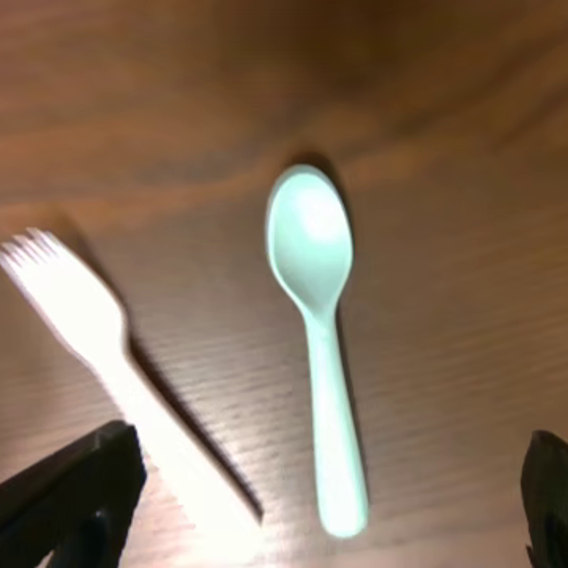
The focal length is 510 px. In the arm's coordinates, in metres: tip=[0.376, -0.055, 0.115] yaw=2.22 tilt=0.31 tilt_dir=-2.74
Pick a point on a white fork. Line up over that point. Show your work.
White fork: at (95, 341)
Where the gripper would land: (303, 331)
Error right in the image ≈ -0.084 m
Error up in the image ≈ -0.004 m
Image right, in the arm's axes = (cos(yaw), sin(yaw)) = (cos(2.22), sin(2.22)) = (-0.605, 0.797)
Image up, in the arm's axes = (-sin(yaw), cos(yaw)) = (-0.797, -0.605)
Move = error right · image right + error up · image up = -0.084 · (-0.605, 0.797) + (-0.004) · (-0.797, -0.605) = (0.054, -0.065) m
Target = tip + move = (0.376, -0.055) + (0.054, -0.065) = (0.430, -0.120) m
Length of the move = √(0.054² + (-0.065)²) = 0.085 m
Already lined up (within 0.02 m)? 0.085 ≥ 0.02, so no
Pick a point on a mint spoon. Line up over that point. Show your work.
Mint spoon: at (317, 316)
Where the gripper would land: (303, 331)
Error right in the image ≈ 0.006 m
Error up in the image ≈ 0.006 m
Image right, in the arm's axes = (cos(yaw), sin(yaw)) = (cos(2.22), sin(2.22)) = (-0.605, 0.797)
Image up, in the arm's axes = (-sin(yaw), cos(yaw)) = (-0.797, -0.605)
Move = error right · image right + error up · image up = 0.006 · (-0.605, 0.797) + 0.006 · (-0.797, -0.605) = (-0.008, 0.001) m
Target = tip + move = (0.376, -0.055) + (-0.008, 0.001) = (0.368, -0.054) m
Length of the move = √((-0.008)² + 0.001²) = 0.008 m
Already lined up (within 0.02 m)? 0.008 < 0.02, so yes
